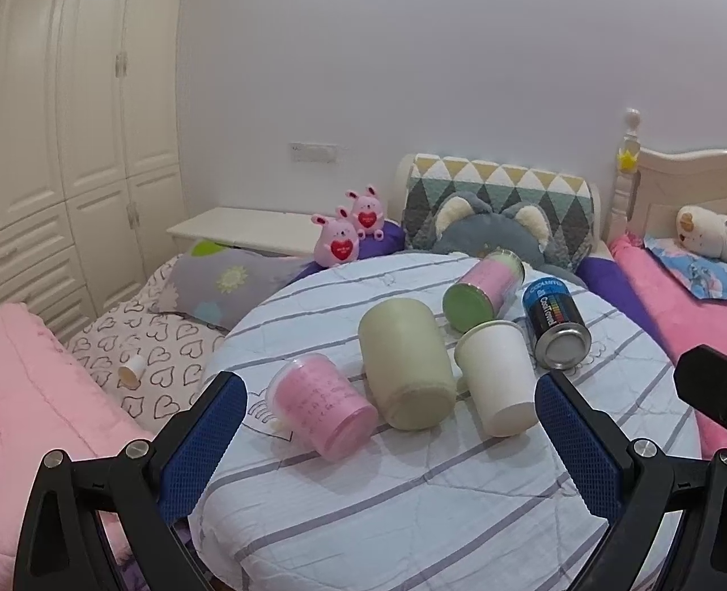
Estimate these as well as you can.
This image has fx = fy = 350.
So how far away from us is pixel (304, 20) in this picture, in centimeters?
About 112.6 cm from the camera.
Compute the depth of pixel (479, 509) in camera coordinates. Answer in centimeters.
Pixel (479, 509) sits about 20.5 cm away.
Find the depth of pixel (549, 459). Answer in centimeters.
I'd estimate 23.4 cm.
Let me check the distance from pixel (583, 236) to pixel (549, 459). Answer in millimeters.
Roughly 968 mm in a straight line.
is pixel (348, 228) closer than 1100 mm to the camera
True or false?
True
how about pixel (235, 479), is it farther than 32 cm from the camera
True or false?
False
